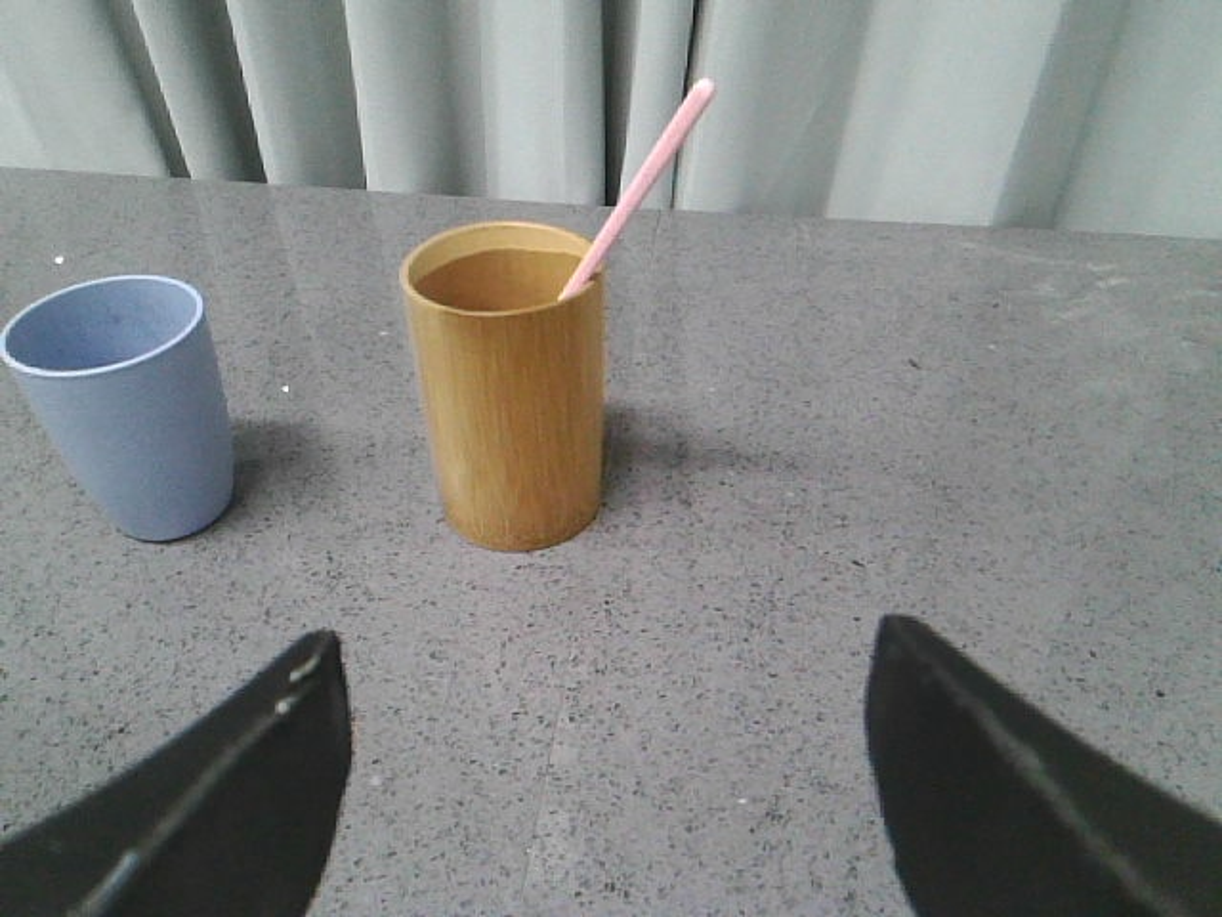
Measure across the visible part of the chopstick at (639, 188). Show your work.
Physical span ≈ 9.8 cm
Opposite edges: (568, 299), (709, 81)
Span in the image = √((709 − 568)² + (299 − 81)²) = 260 px
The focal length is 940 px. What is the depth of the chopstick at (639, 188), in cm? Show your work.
Depth = focal length × physical span ÷ span in the image = 940 × 9.8 ÷ 260 = 35.4 cm
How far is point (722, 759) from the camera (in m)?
0.352
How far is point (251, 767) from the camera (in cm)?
8.5
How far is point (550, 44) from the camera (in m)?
0.658
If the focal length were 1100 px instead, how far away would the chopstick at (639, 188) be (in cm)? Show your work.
Depth = focal length × physical span ÷ span in the image = 1100 × 9.8 ÷ 260 = 41.5 cm
